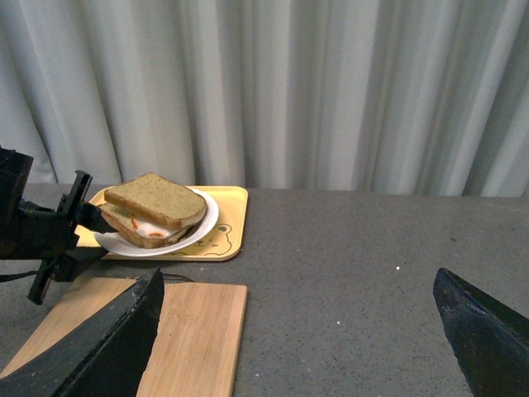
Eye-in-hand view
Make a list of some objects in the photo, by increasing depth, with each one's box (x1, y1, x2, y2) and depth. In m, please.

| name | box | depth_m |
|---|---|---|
| wooden cutting board | [0, 277, 247, 397] | 0.360 |
| sandwich | [99, 173, 207, 248] | 0.503 |
| yellow tray | [76, 186, 248, 261] | 0.551 |
| gray curtain | [0, 0, 529, 197] | 0.646 |

